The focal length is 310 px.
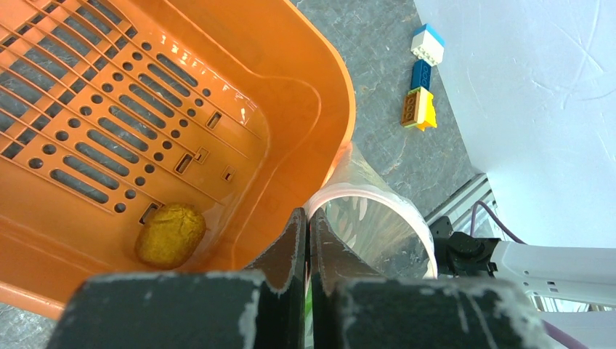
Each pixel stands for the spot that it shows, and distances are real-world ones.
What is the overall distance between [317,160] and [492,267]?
31.4 centimetres

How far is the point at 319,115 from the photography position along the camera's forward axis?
327 mm

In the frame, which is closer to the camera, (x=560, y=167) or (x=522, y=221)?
(x=560, y=167)

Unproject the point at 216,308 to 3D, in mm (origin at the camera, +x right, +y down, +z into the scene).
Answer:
(-10, 14, 32)

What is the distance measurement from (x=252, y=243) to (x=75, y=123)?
0.671ft

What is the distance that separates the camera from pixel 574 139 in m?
0.595

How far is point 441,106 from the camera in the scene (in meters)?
0.686

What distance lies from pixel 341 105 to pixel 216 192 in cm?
17.2

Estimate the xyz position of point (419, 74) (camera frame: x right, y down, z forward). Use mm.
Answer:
(212, -201, 623)

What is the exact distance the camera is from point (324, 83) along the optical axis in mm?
312

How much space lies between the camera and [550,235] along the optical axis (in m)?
0.692

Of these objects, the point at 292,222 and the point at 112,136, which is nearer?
the point at 292,222

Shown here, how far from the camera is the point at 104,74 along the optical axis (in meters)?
0.313

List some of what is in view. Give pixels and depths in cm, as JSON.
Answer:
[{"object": "orange basket", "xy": [290, 65], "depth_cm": 32.3}]

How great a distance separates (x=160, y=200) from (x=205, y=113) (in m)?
0.112

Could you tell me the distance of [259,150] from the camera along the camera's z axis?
393mm

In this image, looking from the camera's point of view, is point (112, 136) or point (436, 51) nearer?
point (112, 136)

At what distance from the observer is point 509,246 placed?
0.436 meters
